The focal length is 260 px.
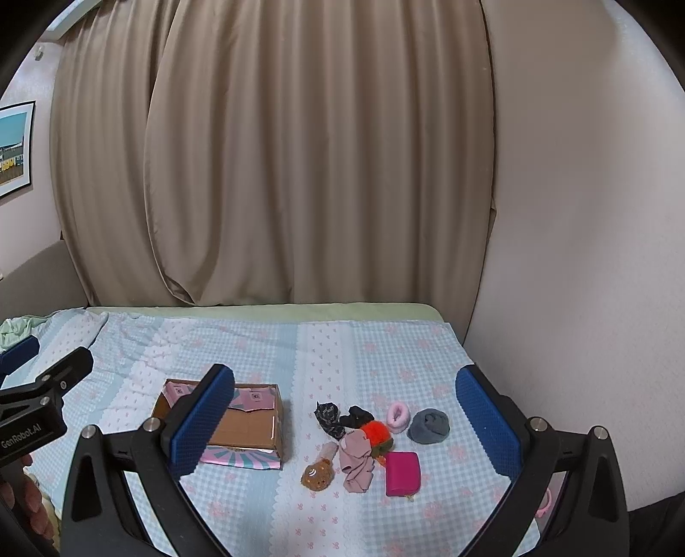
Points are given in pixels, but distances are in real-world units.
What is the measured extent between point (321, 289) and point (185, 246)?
0.55m

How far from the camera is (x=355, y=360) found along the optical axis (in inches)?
28.13

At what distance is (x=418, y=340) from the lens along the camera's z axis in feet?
2.55

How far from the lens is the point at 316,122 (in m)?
0.70

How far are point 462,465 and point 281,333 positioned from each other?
2.082 feet

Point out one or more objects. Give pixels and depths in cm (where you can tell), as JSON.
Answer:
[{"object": "magenta pouch", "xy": [402, 474], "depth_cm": 39.3}, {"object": "wall", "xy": [577, 214]}, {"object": "pink cloth", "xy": [357, 462], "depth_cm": 43.3}, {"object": "brown plush", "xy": [317, 476], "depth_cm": 40.3}, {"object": "pink scrunchie", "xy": [397, 417], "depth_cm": 52.6}, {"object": "dark patterned scrunchie", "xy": [328, 417], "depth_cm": 52.6}]

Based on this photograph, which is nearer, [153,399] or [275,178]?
[153,399]

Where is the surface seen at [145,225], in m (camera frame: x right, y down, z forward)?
(-0.809, -0.276, 0.832)

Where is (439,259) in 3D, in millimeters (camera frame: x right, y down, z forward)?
(346, -119, 893)

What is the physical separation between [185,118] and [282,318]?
0.80 meters

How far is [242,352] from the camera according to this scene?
28.69 inches

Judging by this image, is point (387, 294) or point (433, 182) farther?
point (387, 294)

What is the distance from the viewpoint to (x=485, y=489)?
35.8cm

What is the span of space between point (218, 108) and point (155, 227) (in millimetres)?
481

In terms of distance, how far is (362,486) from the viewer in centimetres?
40.0

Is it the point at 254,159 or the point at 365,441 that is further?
the point at 254,159

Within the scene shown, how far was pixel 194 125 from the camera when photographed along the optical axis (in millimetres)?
641

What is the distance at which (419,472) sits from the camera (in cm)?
40.2
